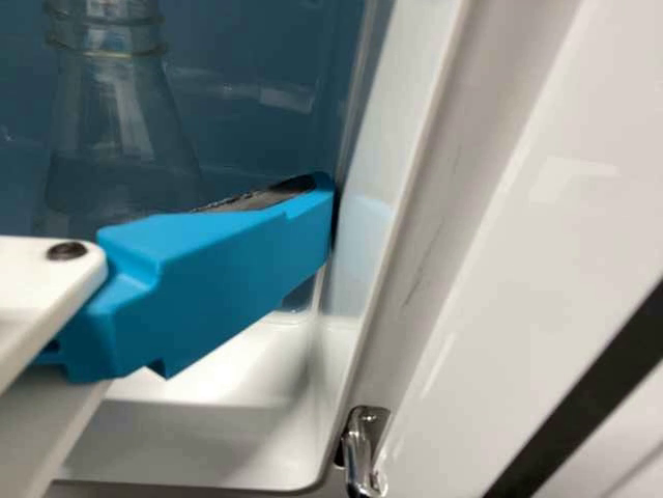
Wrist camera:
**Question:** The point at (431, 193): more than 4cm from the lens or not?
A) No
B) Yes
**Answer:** B)

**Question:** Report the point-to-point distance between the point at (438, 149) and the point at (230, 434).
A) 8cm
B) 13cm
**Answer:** B)

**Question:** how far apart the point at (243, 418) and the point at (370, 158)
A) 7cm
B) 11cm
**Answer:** B)

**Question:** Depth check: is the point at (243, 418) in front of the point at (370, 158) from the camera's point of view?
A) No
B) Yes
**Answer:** A)

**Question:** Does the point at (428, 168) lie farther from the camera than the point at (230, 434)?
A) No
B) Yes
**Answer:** A)

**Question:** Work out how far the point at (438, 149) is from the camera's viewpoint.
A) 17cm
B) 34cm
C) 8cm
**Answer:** C)

